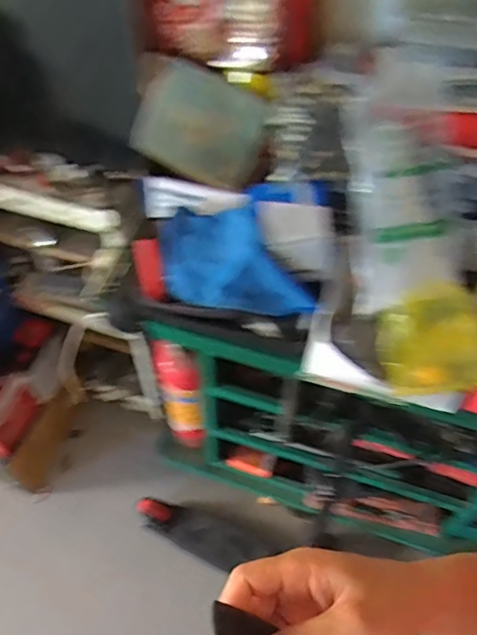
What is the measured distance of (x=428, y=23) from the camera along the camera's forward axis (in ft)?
2.710

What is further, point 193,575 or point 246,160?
point 193,575

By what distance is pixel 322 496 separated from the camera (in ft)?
4.441

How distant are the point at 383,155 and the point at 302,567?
2.088ft

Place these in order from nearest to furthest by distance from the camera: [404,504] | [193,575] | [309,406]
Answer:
[309,406] → [404,504] → [193,575]

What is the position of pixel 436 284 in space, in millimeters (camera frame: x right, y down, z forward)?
(292, -40, 833)

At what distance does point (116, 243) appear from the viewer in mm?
1034

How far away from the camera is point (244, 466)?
1397mm

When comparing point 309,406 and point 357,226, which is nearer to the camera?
point 357,226

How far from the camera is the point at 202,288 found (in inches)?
32.84

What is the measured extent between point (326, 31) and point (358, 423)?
672 mm

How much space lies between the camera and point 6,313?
1328 mm

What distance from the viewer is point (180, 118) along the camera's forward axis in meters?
0.843

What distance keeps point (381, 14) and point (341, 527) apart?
115.0 cm

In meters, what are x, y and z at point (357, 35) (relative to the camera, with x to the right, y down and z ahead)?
(0.173, -0.409, 0.902)

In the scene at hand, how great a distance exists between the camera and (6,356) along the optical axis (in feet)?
4.291

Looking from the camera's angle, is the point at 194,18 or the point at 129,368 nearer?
the point at 194,18

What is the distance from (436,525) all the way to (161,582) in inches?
30.30

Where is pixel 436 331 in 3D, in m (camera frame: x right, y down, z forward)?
(0.289, 0.028, 0.813)

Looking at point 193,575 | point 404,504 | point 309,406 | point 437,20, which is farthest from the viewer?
point 193,575

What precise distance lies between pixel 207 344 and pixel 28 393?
2.314 ft

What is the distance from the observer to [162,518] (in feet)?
4.593

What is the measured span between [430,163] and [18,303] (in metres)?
0.993
